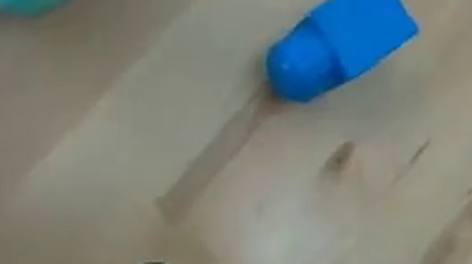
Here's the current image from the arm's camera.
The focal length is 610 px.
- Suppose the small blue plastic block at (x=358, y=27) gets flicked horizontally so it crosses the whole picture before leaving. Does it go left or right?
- left
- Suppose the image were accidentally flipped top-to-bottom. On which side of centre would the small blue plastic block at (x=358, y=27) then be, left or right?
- right
